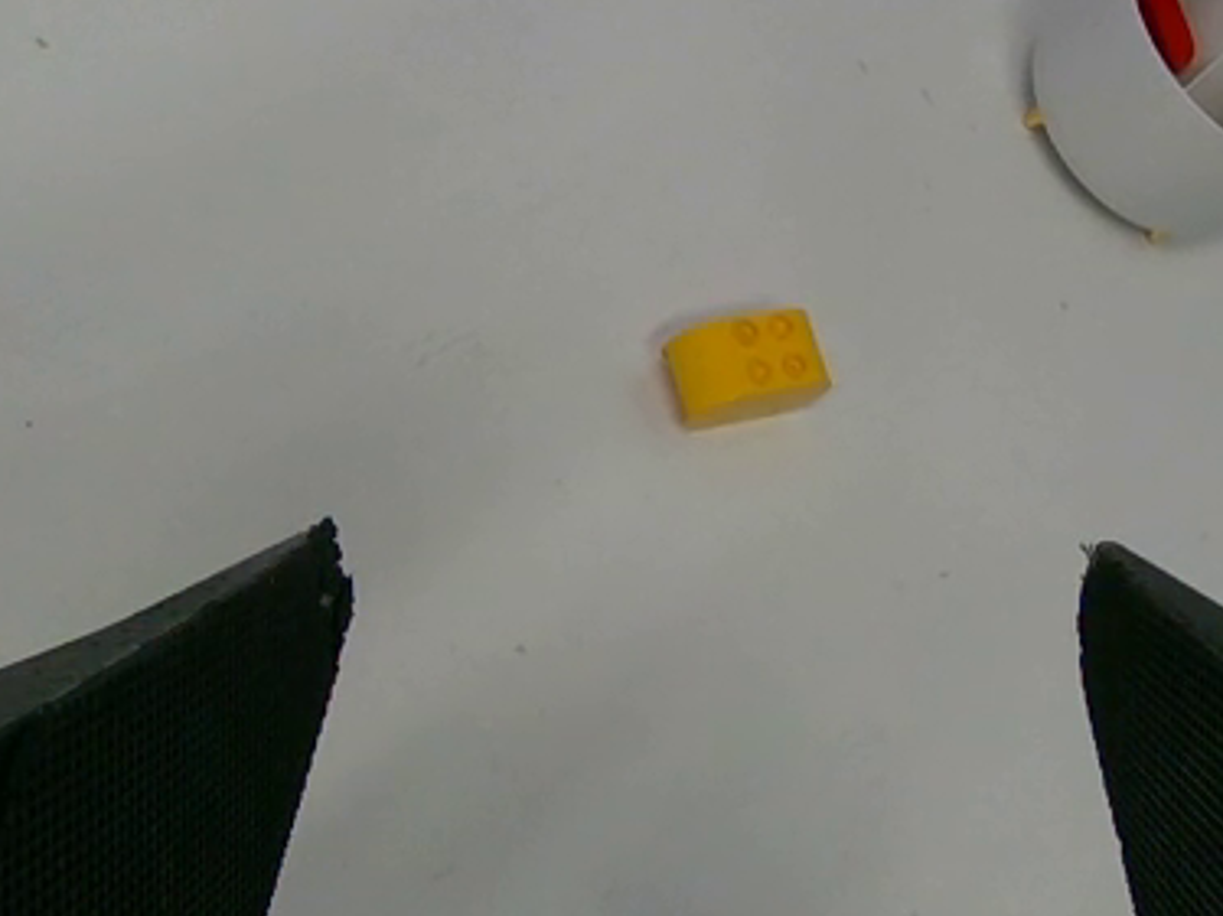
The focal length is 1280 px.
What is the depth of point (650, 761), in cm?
44.9
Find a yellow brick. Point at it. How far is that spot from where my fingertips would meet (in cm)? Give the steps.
Where the fingertips would meet: at (704, 561), depth ≈ 14.9 cm
Yellow brick: at (748, 366), depth ≈ 48.1 cm
Forward = object depth − fingertip depth = 48.1 − 14.9 = 33.2 cm
Right of the fingertips ≈ 0.3 cm
Down from the fingertips ≈ -3.4 cm
Straight-line distance = √(forward² + right² + down²) = √(33.2² + 0.3² + (-3.4)²) = 33.4 cm
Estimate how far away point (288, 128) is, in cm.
47.1
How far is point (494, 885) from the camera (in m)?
0.41
